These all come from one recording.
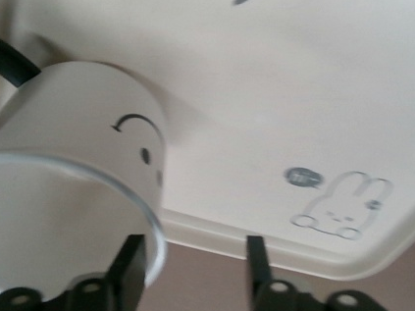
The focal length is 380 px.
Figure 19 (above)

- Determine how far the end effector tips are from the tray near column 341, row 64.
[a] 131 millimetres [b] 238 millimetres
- a
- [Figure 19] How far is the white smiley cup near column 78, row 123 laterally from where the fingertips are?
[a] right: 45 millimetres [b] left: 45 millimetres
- b
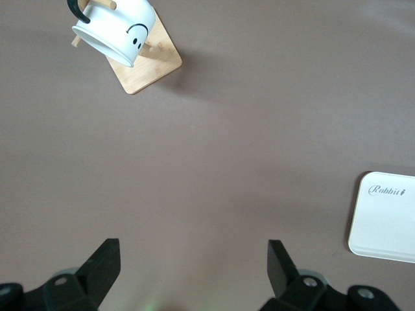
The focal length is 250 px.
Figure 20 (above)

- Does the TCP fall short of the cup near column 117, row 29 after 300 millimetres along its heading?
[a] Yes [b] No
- b
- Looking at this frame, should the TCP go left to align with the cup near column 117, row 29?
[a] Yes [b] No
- a
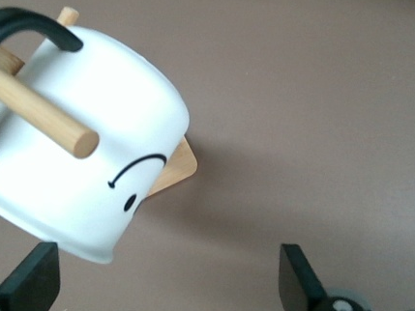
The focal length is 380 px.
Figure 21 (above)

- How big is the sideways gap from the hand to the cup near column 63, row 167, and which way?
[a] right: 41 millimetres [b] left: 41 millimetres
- b
